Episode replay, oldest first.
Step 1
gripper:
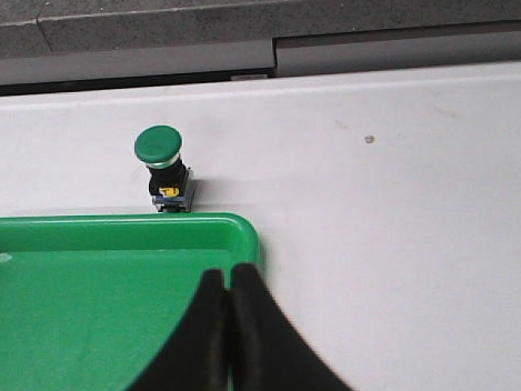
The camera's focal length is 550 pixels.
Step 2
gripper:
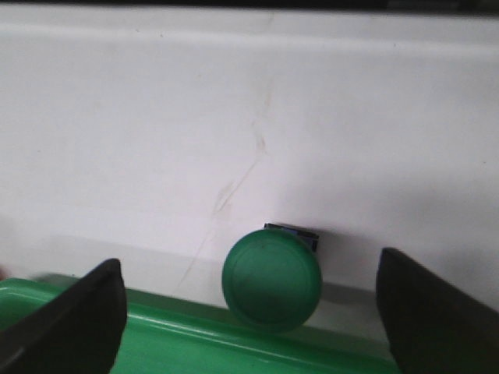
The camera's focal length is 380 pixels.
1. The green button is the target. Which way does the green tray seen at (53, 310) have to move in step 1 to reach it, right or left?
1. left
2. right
2
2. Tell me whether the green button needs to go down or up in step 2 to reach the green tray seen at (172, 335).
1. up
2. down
2
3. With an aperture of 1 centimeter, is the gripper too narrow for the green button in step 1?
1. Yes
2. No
1
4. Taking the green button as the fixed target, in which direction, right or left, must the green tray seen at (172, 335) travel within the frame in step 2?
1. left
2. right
2
